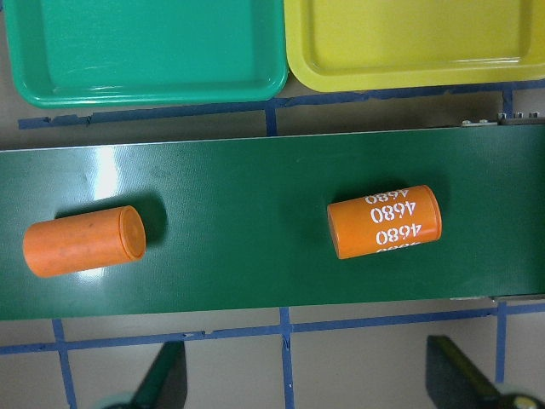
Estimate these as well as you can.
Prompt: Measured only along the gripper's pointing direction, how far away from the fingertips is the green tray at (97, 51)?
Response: 0.235 meters

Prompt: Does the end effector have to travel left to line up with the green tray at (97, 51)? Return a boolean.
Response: True

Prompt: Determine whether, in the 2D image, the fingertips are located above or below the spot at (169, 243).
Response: Below

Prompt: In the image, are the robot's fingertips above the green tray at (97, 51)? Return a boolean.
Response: False

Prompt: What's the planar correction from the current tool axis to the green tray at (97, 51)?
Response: Left: 0.182 meters, up: 0.184 meters

